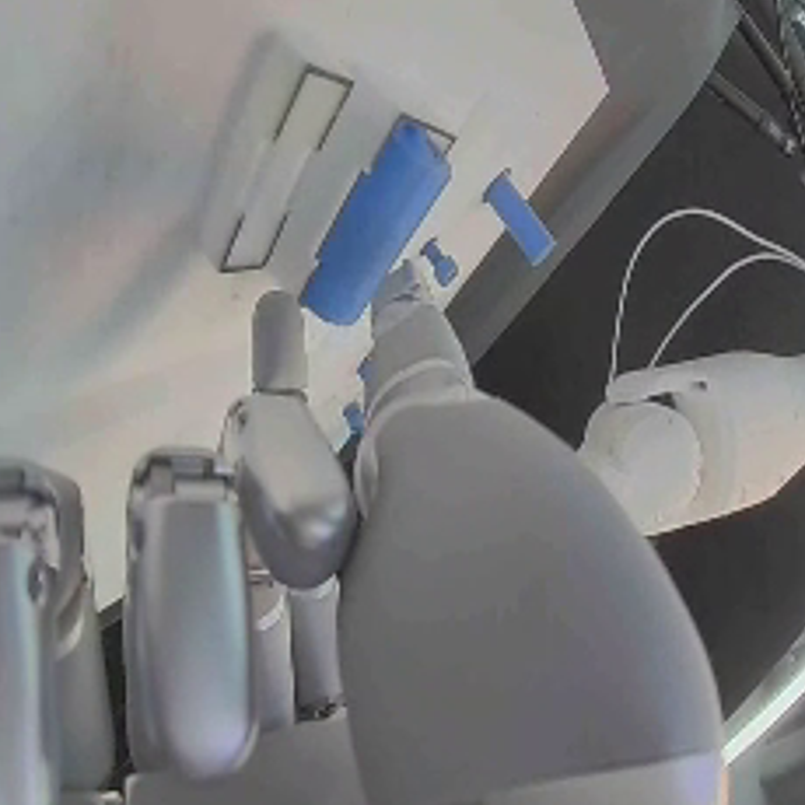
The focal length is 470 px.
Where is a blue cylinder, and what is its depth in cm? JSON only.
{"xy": [383, 218], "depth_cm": 14.2}
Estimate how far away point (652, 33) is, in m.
0.248
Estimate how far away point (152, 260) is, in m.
0.123
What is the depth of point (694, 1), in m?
0.254
